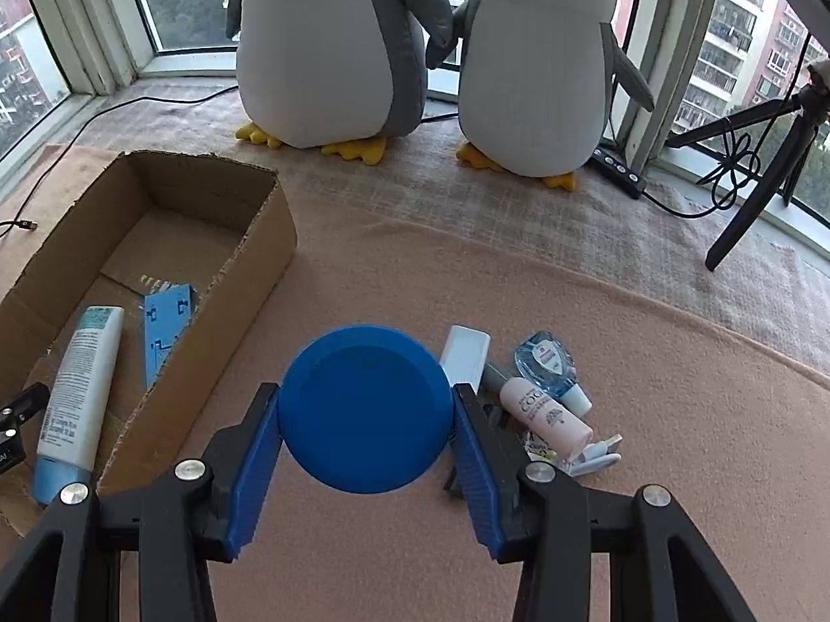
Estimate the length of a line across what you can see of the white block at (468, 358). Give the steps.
Actual size ≈ 2.3 cm
Opposite edges: (442, 351), (485, 363)
Apparent size = sqrt((485 - 442)^2 + (363 - 351)^2) = 45 px
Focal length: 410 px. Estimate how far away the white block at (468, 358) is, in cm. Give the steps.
Distance = focal length * actual size / apparent size = 410 * 2.3 / 45 = 21.0 cm
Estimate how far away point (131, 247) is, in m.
0.297
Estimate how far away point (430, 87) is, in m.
0.376
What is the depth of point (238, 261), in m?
0.208
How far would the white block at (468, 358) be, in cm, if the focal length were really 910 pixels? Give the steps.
Distance = focal length * actual size / apparent size = 910 * 2.3 / 45 = 46.5 cm
